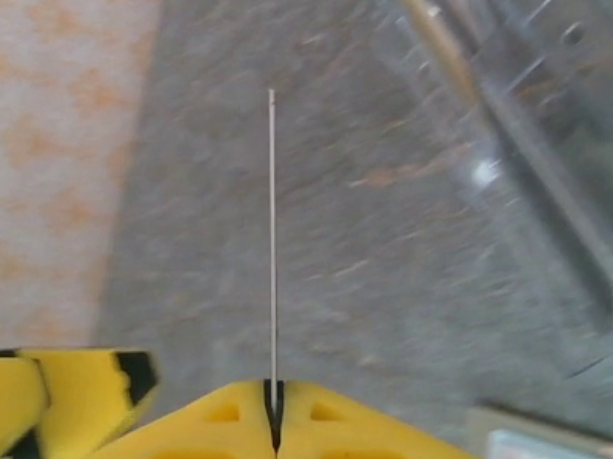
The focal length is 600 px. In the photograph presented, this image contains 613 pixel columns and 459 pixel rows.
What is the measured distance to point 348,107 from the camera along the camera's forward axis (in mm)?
377

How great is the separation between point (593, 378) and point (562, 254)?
0.164 ft

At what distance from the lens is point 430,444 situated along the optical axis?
0.074 metres

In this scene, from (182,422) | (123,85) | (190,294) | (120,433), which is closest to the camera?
(182,422)

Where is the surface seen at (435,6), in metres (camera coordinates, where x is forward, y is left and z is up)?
(0.316, -0.068, 0.119)

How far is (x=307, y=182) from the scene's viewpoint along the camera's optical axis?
0.400 m

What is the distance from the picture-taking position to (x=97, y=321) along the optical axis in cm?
64.2

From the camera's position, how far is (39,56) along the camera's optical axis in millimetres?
637

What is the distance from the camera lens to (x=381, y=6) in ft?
1.203

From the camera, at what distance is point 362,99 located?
14.53 inches

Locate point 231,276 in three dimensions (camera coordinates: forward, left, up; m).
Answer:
(0.452, 0.056, -0.035)

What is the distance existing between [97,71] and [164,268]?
0.920 ft

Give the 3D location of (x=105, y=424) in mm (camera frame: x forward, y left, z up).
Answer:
(233, 77, -75)

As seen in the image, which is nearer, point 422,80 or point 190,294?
point 422,80

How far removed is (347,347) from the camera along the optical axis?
35.0 centimetres

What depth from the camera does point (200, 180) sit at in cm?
51.3

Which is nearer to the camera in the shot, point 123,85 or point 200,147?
point 200,147

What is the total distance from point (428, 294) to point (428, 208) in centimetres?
4.5

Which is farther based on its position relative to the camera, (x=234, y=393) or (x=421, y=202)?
(x=421, y=202)

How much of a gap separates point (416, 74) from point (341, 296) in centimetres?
13.5

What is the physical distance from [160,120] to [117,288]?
17.7cm

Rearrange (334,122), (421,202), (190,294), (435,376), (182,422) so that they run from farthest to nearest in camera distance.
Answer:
(190,294), (334,122), (421,202), (435,376), (182,422)

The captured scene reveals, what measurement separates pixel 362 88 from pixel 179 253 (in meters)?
0.238
